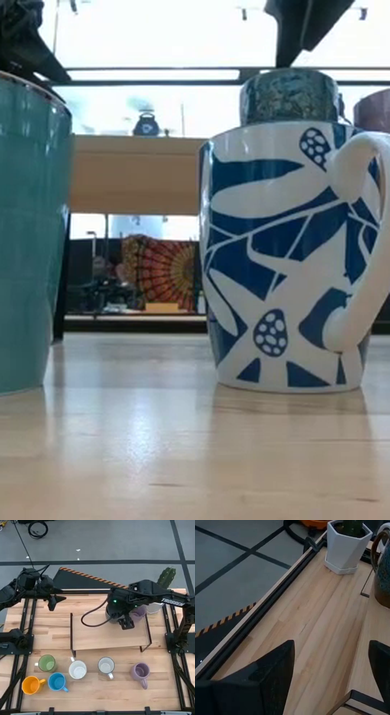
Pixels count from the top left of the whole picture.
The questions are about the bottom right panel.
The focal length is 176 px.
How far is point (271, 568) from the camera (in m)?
1.856
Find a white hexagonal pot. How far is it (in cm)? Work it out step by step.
Position in the image: (347, 544)
Edge pixels: (327, 546), (364, 549)
Size in pixels = √((364 − 327)² + (549 − 546)²) = 37 px
Real size ≈ 12.1 cm
Distance from the camera = focal length × real size / size in pixels = 176 × 12.1 / 37 = 57.6 cm
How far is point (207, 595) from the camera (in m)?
1.496
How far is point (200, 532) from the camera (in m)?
2.016
